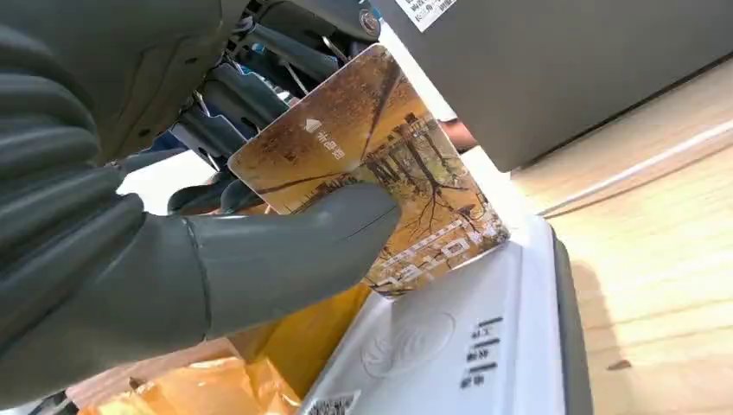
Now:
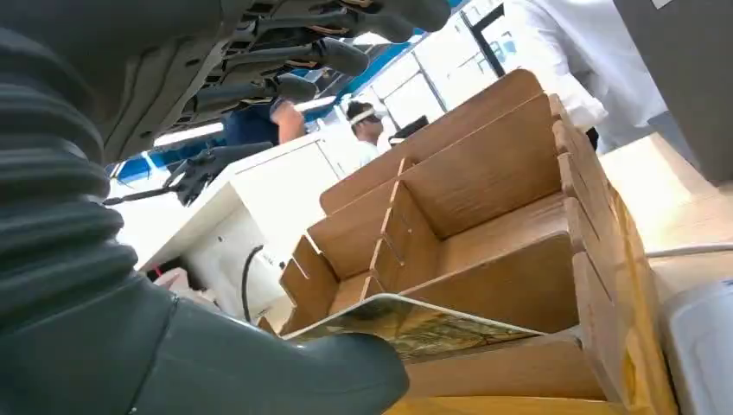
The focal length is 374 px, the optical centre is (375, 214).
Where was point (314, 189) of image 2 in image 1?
hidden
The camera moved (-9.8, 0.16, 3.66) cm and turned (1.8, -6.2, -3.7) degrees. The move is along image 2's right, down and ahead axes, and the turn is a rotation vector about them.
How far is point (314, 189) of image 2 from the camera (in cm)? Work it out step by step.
Match in image 1: hidden, so can't triangulate
Depth by eye: about 57.1 cm
